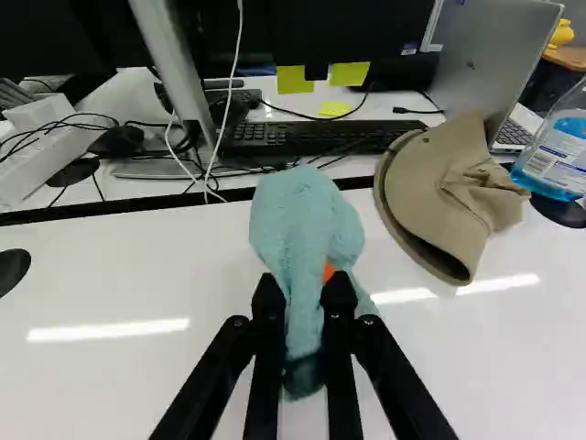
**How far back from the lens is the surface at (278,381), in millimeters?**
Around 95 mm.

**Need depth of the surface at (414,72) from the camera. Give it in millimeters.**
Around 606 mm.

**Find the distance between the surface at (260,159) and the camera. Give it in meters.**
Around 0.400 m.

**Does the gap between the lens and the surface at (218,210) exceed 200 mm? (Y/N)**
Y.

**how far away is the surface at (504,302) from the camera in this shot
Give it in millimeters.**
Around 244 mm.

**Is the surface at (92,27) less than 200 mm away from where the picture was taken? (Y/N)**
N.

